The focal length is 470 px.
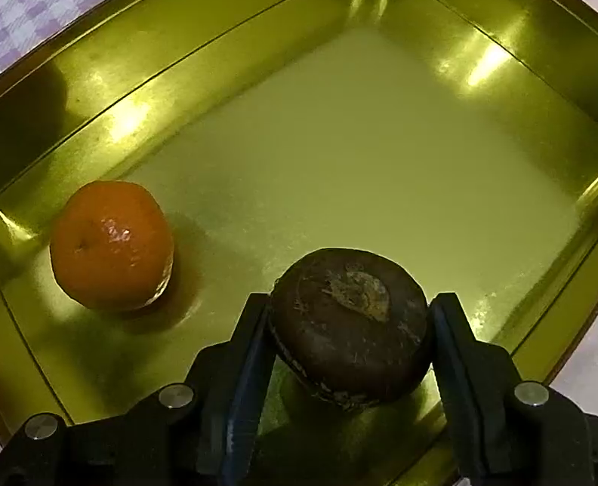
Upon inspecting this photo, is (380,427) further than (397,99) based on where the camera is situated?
No

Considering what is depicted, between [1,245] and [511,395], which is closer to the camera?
[511,395]

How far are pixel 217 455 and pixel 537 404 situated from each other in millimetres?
55

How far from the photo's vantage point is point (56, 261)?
0.418 feet

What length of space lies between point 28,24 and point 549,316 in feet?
0.909

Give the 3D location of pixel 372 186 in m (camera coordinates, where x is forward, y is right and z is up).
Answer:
(0.164, 0.026, 0.020)

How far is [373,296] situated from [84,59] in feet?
0.437

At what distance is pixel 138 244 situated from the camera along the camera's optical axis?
0.127 meters

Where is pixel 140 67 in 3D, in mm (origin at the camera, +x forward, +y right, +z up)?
(172, -66, 69)

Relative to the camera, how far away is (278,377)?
0.142 meters

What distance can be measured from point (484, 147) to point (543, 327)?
0.076 m

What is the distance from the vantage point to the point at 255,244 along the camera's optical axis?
157mm

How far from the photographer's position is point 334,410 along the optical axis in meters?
0.137

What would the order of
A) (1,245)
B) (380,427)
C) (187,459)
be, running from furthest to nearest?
(1,245)
(380,427)
(187,459)

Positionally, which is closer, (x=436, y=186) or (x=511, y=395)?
(x=511, y=395)

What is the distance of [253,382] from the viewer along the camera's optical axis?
0.088 meters

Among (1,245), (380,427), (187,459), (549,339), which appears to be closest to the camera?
(187,459)

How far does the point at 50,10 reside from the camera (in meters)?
0.205

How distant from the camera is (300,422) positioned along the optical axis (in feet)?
0.447

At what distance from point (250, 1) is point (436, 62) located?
8.6 centimetres

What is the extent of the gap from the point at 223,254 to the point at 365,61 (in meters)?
0.101

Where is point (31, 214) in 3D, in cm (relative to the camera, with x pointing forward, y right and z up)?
(16.1, -10.5, 0.8)

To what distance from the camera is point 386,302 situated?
9.8 cm
